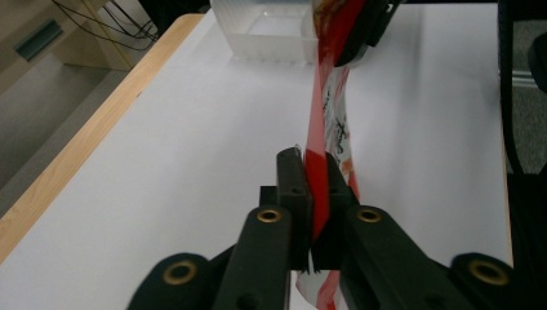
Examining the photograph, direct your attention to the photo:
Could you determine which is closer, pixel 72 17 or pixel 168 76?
pixel 168 76

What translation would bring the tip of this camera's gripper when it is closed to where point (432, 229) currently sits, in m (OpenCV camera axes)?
(0.137, 0.062, 0.144)

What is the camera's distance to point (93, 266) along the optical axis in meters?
0.299

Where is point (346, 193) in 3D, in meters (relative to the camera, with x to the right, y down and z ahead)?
(0.022, 0.011, 0.083)

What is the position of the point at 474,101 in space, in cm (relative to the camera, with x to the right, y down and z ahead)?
(23.7, -6.2, 32.5)

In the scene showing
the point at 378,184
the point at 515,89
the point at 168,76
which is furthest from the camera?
the point at 515,89

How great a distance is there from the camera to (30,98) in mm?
1618

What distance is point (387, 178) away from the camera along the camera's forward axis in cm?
29.1

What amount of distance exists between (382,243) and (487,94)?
0.361 meters

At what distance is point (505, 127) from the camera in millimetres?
329

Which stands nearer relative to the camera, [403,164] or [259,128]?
[403,164]

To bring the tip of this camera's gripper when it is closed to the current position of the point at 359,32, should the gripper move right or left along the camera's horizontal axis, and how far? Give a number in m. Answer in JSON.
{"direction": "right", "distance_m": 0.035}

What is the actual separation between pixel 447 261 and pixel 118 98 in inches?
20.75

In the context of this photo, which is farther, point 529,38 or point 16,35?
point 529,38

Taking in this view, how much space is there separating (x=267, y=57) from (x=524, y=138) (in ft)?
3.269

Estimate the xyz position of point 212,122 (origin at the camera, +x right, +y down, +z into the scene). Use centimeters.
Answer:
(-8.3, -4.5, 38.7)

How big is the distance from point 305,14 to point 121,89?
0.348 metres

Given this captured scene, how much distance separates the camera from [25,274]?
12.17 inches

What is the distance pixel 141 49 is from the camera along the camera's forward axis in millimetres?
1631

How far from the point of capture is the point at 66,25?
125.5cm

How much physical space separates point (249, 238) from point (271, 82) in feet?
1.205

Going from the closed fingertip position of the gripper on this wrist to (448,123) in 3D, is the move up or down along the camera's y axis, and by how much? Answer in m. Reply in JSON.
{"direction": "up", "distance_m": 0.042}

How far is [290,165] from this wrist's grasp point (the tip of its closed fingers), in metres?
0.014

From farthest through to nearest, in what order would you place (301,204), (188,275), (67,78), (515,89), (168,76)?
1. (67,78)
2. (515,89)
3. (168,76)
4. (301,204)
5. (188,275)

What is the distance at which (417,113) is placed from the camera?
33.1cm

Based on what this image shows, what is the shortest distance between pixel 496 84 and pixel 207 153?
0.363m

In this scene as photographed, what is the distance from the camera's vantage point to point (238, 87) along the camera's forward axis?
1.370 feet
